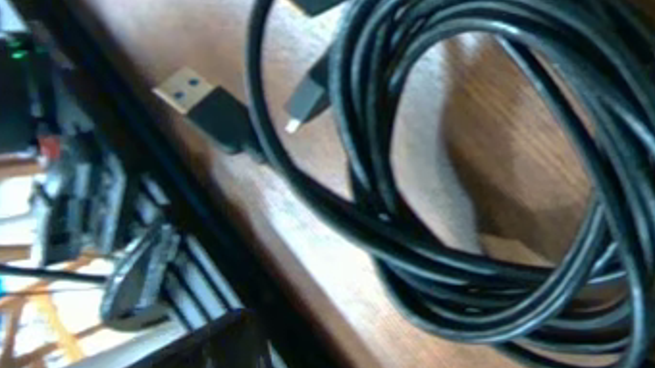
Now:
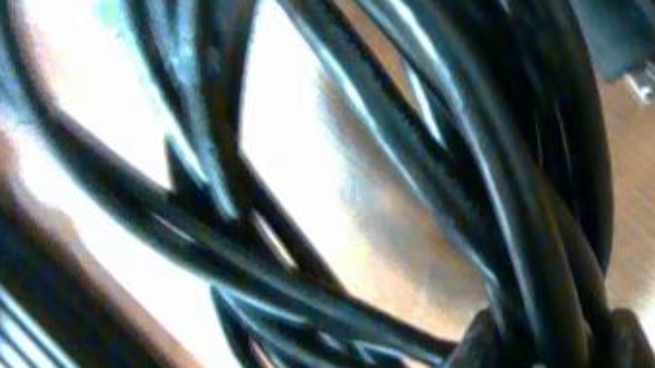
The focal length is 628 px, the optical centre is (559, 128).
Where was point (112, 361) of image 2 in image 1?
[269, 308]
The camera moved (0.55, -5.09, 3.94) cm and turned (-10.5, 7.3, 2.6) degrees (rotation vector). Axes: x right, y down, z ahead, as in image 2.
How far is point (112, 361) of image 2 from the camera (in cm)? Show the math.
In image 1: (269, 308)
Lens distortion: small
With the camera's turn undone = (269, 308) rotated by (10.5, -7.3, -2.6) degrees = (185, 211)
Disparity in y = 211 − 361 = -150 px
Pixels from centre = 211 − 128 = 83 px
Depth = (focal length × move down − pixels from centre × move ahead) ÷ disparity = (628 × (-5.09) − 83 × 3.94) ÷ (-150) = (-3196.52 − 327.02) ÷ (-150) = -3523.54 ÷ (-150) = 23.5 cm
